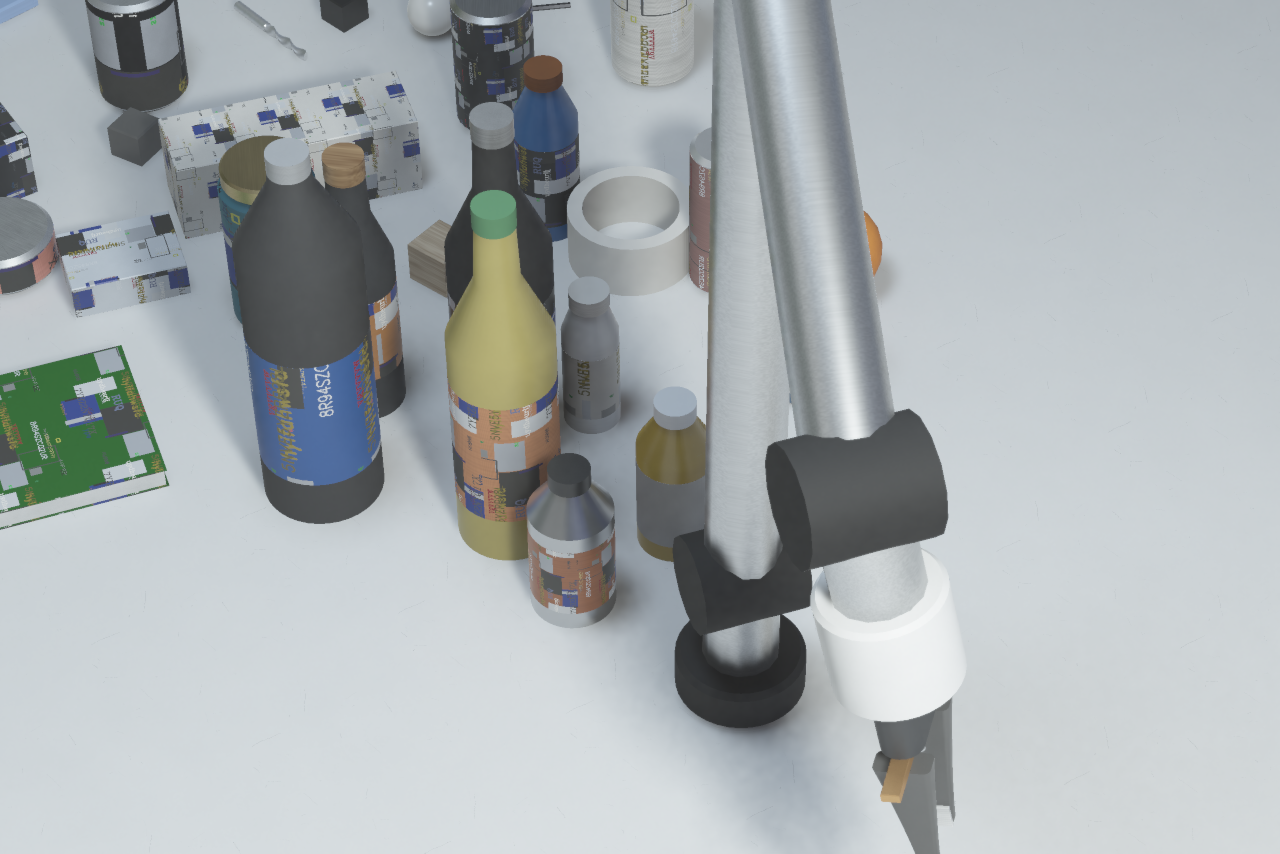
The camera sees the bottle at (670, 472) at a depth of 2.1 metres.
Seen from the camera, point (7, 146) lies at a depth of 2.5 metres.
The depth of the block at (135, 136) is 2.5 metres.
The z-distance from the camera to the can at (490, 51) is 2.5 metres.
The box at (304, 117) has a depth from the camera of 2.5 metres.
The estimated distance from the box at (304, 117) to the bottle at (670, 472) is 0.5 metres.
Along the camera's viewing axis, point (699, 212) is 2.4 metres out.
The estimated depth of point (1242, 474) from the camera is 2.3 metres.
